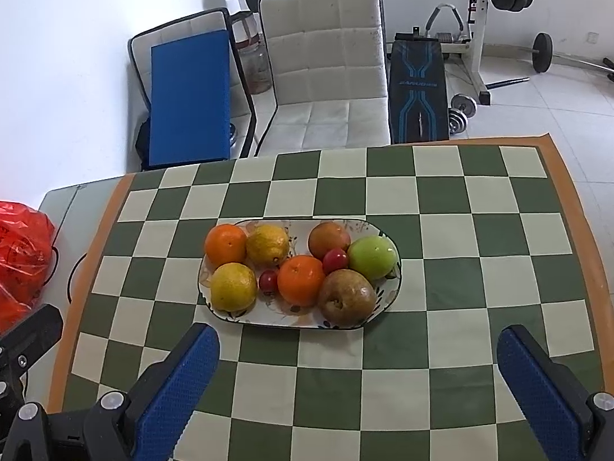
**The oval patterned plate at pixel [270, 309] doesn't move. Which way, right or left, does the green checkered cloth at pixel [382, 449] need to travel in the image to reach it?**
Left

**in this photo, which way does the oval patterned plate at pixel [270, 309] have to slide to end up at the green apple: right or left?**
Right

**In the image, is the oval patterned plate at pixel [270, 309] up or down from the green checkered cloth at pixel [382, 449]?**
Up

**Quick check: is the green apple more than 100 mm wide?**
Nope

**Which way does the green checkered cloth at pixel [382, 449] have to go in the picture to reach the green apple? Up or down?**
Up

